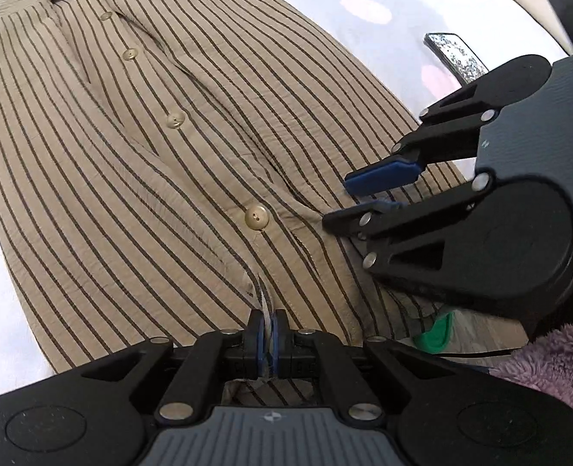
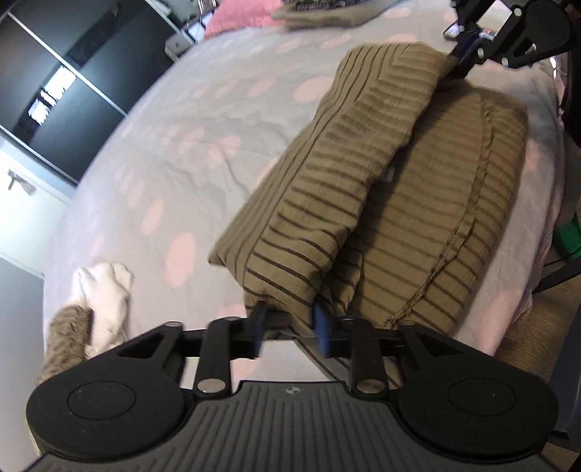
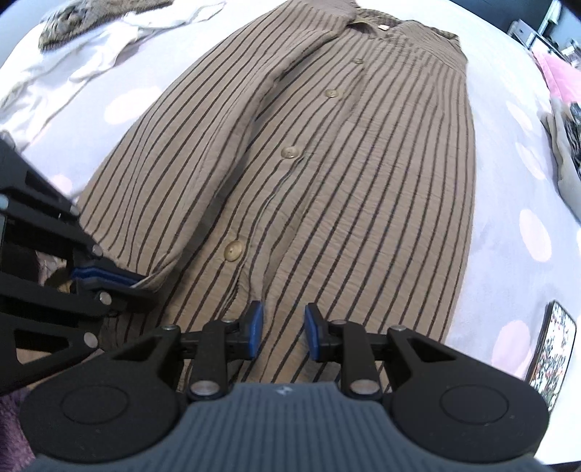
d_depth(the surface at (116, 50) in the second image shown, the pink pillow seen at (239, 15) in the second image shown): 677 mm
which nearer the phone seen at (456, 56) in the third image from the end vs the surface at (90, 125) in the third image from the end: the surface at (90, 125) in the third image from the end
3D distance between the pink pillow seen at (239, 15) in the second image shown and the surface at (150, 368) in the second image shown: 1309 mm
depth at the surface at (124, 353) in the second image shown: 70 mm
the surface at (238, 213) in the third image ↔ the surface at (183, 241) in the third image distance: 42 mm
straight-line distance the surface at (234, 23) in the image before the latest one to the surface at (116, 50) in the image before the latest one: 1571 mm
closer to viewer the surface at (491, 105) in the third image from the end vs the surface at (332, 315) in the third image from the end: the surface at (491, 105) in the third image from the end
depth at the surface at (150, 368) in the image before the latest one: 62 mm
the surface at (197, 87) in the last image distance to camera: 219 mm
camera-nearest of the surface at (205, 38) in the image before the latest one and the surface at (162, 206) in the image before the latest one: the surface at (162, 206) in the image before the latest one
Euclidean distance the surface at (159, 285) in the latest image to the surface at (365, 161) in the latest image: 180 mm
